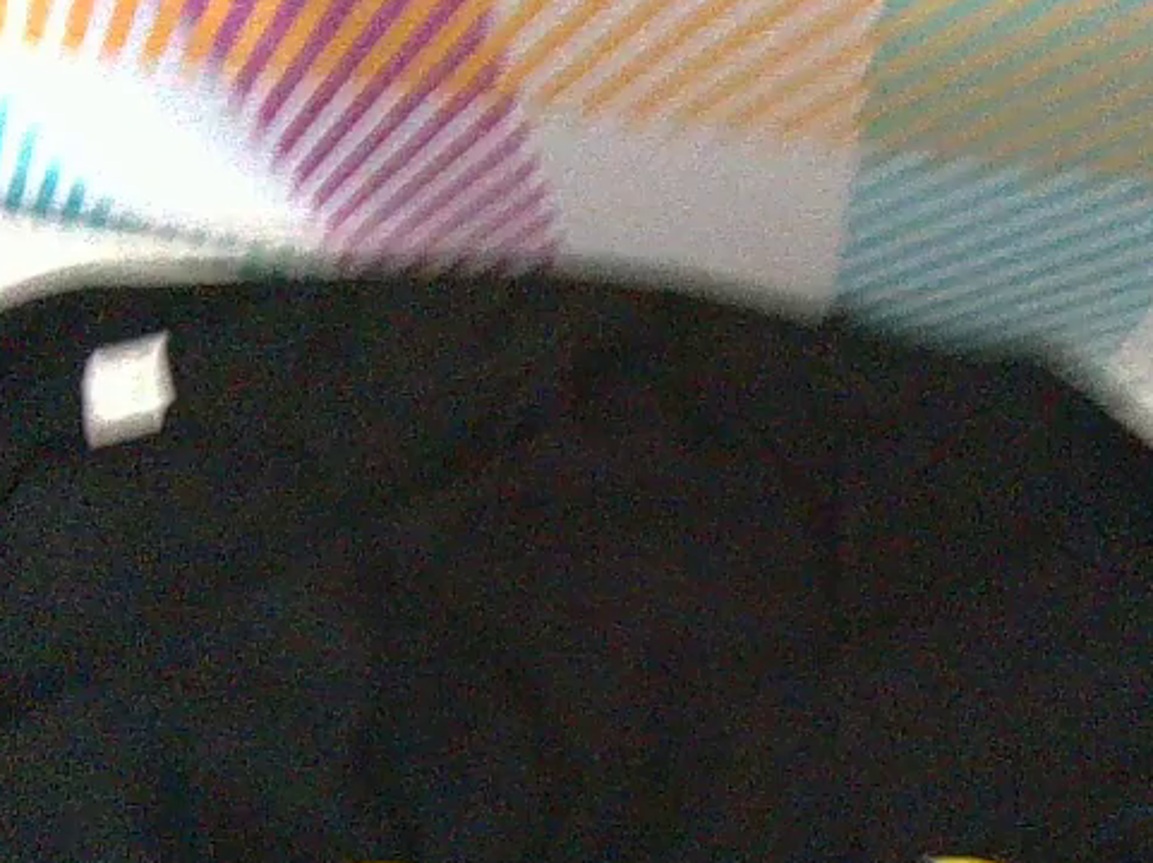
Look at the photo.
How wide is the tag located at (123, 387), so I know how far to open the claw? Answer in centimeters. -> 3.3
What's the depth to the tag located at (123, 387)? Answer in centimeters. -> 32.1
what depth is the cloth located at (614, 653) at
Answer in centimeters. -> 28.0
